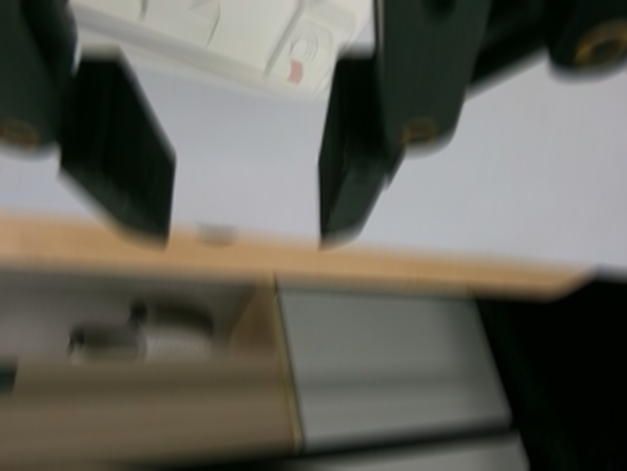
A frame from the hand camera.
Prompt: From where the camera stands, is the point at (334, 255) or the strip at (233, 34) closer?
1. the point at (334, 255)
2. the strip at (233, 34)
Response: 2

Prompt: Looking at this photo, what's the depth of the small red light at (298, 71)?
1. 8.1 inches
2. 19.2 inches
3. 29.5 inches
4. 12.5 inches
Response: 1

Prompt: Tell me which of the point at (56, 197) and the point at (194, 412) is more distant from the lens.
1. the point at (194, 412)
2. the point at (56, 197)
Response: 1

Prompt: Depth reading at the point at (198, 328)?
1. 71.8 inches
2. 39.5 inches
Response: 1

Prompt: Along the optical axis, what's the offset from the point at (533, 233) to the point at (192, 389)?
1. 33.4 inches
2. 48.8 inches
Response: 1

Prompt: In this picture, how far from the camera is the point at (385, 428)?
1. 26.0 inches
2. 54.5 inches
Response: 2

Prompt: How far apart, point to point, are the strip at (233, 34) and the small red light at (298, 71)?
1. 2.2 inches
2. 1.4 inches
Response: 2

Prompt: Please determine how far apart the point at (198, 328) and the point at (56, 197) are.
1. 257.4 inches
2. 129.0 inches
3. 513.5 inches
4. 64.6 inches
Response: 4

